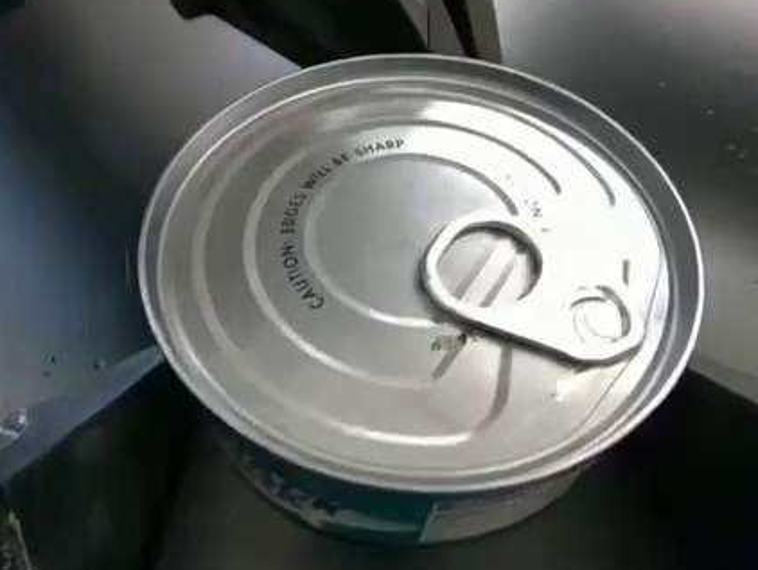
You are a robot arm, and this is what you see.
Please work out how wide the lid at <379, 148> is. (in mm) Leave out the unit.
84
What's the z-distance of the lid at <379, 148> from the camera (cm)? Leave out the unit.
10.0
